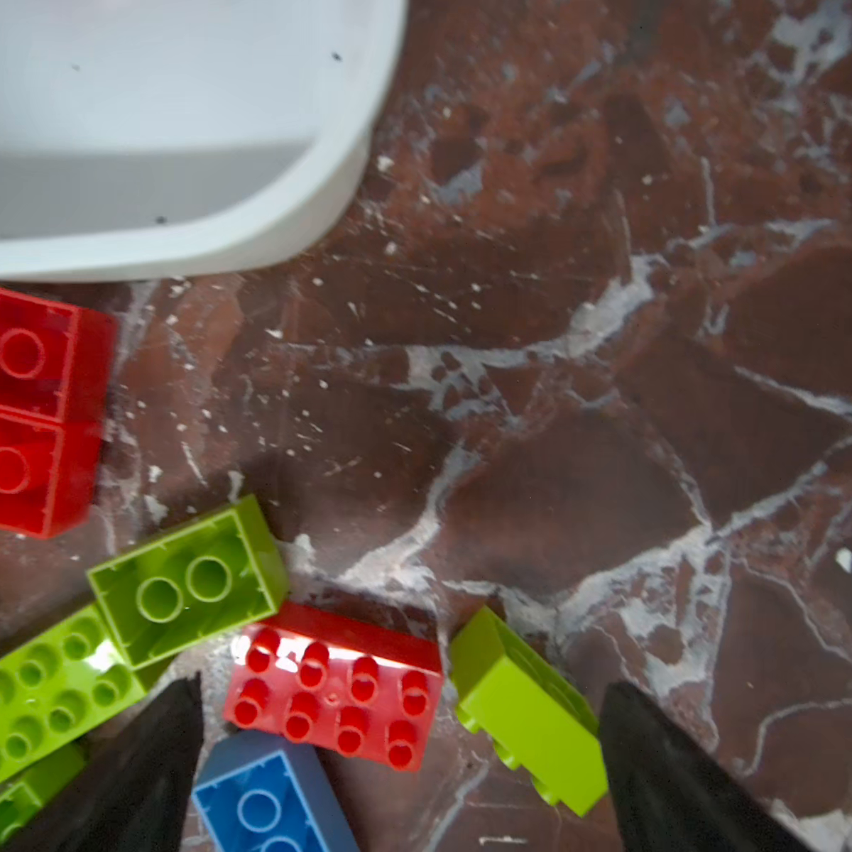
1. Estimate the straight-line distance from the gripper tips to the red brick at column 336, row 682. (in cm)
about 6.2 cm
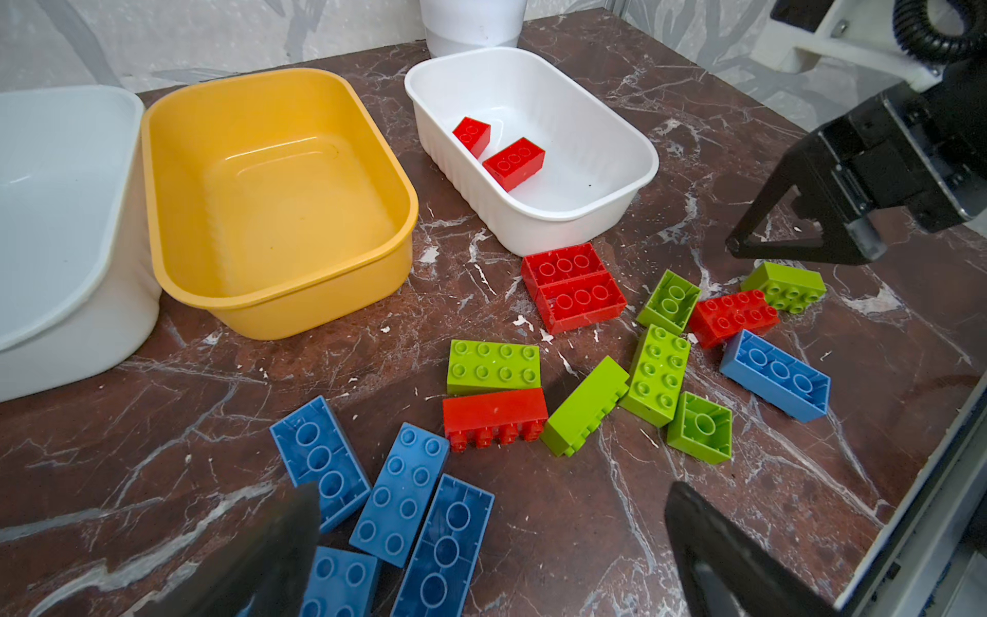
2. Estimate the straight-line distance from the gripper tips to the blue bricks. (in cm)
about 12.4 cm
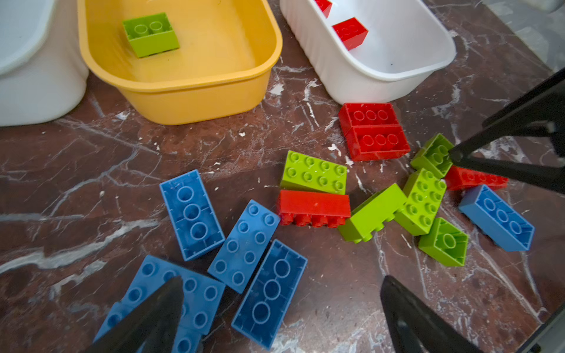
3. Estimate the straight-line distance from the gripper tips to the blue bricks. (in cm)
about 7.6 cm
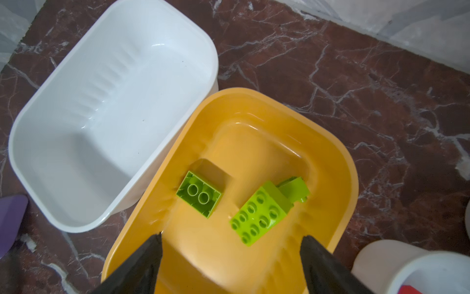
4. Estimate the straight-line distance from the gripper tips to the yellow tub at column 338, row 163. (in cm)
about 12.2 cm
